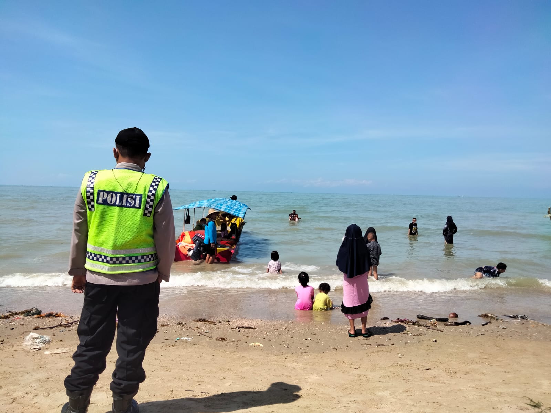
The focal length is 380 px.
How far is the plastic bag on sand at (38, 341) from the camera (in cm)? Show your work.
Edges: (25, 337), (49, 342)
True size ≈ 33.0 cm
Size in the image = √((49 - 25)² + (342 - 337)²) = 25 px
Distance from the camera = focal length × true size / size in the image = 380 × 33.0 / 25 = 501.6 cm
